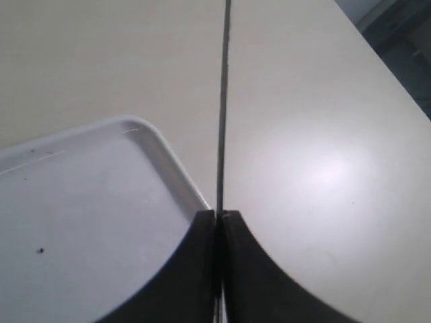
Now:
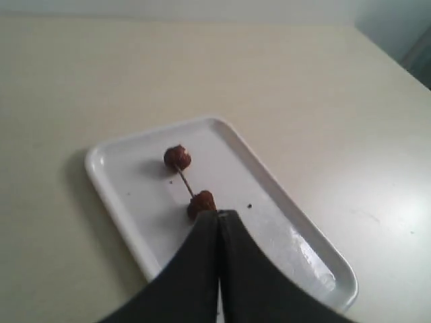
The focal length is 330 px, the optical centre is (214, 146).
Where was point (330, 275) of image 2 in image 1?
out of view
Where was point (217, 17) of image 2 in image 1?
out of view
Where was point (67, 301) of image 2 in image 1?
out of view
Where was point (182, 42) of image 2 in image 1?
out of view
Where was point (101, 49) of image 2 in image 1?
out of view
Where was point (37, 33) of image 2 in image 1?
out of view
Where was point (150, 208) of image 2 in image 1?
out of view
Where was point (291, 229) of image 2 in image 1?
hidden
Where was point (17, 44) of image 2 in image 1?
out of view
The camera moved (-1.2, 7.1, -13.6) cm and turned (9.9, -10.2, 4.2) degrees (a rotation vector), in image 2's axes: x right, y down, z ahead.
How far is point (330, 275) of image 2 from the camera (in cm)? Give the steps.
Match in image 1: out of view, so can't triangulate
Depth by eye ~ 33.5 cm
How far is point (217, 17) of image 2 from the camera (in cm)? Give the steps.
Match in image 1: out of view, so can't triangulate
Depth by eye ~ 62.9 cm
